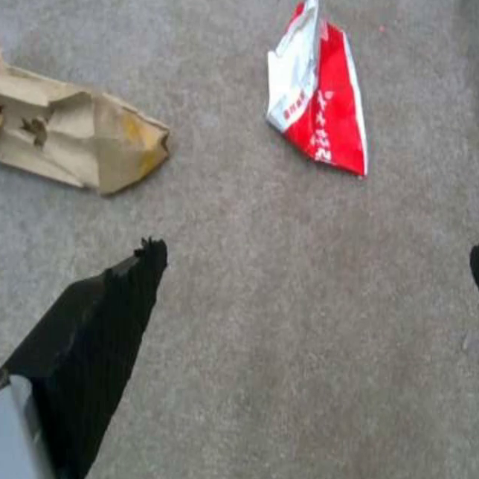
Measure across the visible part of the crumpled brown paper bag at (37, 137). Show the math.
Actual span ≈ 8.3 cm
Edge pixels: (22, 169), (64, 81)
Span in the image = √((64 − 22)² + (169 − 81)²) = 98 px
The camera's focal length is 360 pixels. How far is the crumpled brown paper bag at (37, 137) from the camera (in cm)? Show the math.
Depth = focal length × actual span / span in the image = 360 × 8.3 / 98 = 30.5 cm
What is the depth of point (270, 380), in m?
0.28
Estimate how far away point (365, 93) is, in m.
0.41
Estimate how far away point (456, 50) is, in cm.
44.8
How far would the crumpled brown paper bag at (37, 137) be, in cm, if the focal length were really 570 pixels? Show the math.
Depth = focal length × actual span / span in the image = 570 × 8.3 / 98 = 48.3 cm
